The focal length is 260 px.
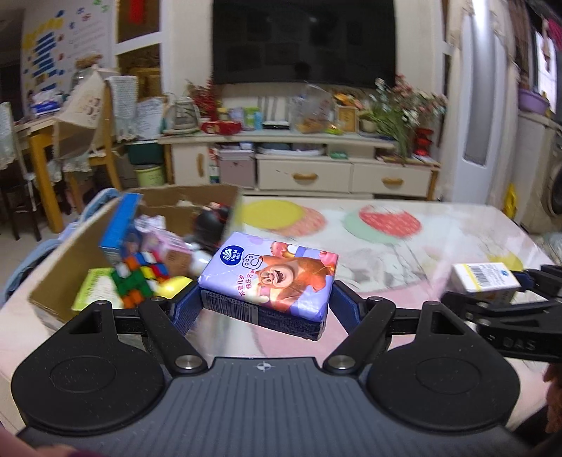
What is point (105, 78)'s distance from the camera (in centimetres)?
106.0

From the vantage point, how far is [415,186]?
1377 mm

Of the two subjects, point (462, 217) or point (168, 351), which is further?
point (462, 217)

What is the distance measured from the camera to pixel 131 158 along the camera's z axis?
1.448 meters

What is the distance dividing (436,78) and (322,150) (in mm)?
1039

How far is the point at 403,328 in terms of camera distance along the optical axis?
0.286 feet

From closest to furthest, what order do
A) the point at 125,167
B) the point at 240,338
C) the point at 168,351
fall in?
1. the point at 168,351
2. the point at 240,338
3. the point at 125,167

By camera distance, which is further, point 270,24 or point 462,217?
point 270,24

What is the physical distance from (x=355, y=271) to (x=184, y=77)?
1605 mm

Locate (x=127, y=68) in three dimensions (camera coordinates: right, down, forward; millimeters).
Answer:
(-981, -1075, 1394)

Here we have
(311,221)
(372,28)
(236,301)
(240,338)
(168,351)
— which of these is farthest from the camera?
(372,28)

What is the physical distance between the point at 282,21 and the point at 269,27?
91 mm

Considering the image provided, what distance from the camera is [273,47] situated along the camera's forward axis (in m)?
1.293

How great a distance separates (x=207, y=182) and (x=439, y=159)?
59.67 inches

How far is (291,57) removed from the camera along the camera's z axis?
4.327 feet

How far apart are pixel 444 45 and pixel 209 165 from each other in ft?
5.898

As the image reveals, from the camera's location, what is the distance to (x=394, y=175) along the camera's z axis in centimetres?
135.2

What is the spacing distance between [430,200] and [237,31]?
5.162 feet

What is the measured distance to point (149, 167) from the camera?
4.855 feet

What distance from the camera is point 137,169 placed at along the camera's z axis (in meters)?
1.496

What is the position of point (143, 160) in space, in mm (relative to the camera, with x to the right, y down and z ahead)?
(-763, -384, 1446)

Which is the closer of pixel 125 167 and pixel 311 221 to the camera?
pixel 311 221

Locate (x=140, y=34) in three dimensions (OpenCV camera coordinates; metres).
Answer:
(-0.861, -1.267, 1.262)
